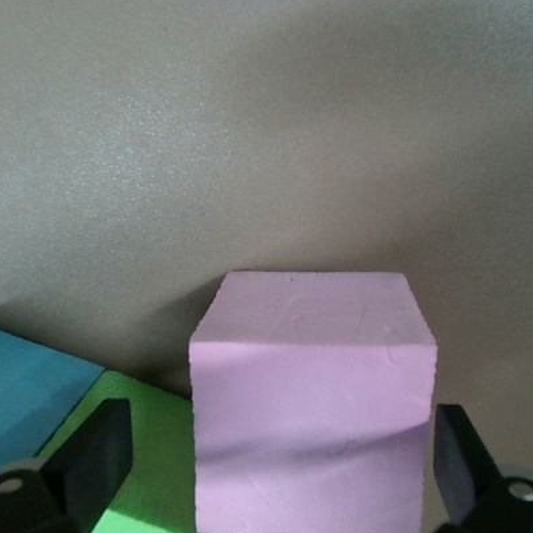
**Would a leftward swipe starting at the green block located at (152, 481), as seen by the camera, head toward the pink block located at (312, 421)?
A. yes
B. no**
B

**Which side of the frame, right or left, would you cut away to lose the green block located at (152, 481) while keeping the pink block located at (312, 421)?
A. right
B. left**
B

